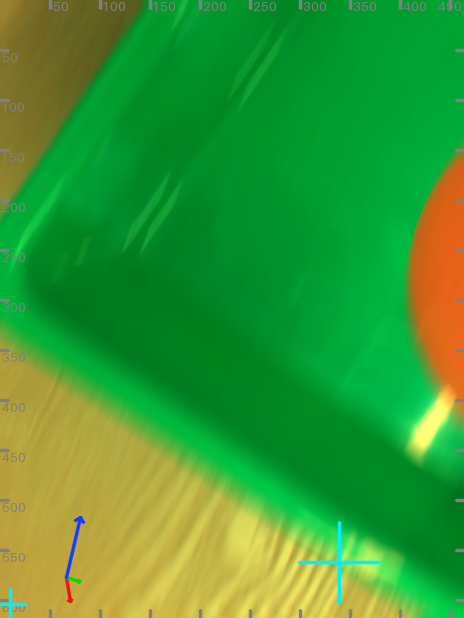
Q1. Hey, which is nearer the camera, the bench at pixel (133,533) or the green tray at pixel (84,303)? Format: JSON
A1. {"result": "green tray"}

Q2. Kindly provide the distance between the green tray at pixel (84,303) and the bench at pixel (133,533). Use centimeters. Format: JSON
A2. {"result_cm": 16.1}

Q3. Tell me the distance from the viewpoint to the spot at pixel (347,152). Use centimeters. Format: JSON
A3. {"result_cm": 35.2}

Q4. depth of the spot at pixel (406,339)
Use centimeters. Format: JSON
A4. {"result_cm": 36.4}

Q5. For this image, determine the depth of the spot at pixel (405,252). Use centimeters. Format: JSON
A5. {"result_cm": 36.0}

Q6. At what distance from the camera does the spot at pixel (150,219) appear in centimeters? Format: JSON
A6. {"result_cm": 34.7}

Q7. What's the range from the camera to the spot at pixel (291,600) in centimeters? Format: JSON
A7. {"result_cm": 37.4}

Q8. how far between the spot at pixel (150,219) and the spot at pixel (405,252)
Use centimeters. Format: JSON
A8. {"result_cm": 12.6}

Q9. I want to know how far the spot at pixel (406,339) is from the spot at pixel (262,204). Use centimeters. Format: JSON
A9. {"result_cm": 9.8}

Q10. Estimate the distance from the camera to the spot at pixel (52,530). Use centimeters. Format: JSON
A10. {"result_cm": 36.1}

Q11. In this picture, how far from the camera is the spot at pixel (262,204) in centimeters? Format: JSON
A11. {"result_cm": 35.1}

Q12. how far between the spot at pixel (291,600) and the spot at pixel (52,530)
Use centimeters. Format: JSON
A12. {"result_cm": 12.2}

